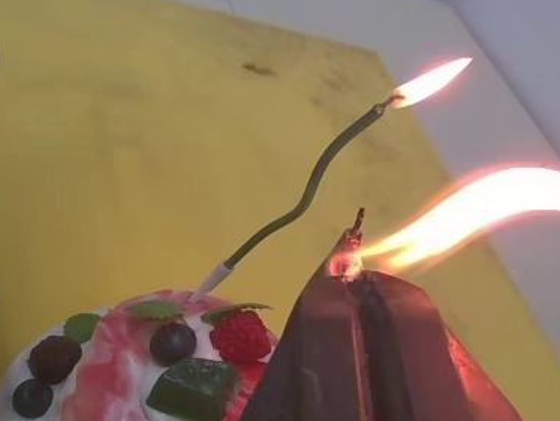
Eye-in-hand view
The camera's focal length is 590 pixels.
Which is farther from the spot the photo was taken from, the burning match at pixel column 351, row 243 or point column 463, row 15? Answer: Point column 463, row 15
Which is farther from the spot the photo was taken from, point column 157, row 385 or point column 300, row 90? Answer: Point column 300, row 90
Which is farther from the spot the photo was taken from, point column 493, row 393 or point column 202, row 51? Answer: Point column 202, row 51
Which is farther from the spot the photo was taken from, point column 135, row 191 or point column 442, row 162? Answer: Point column 442, row 162
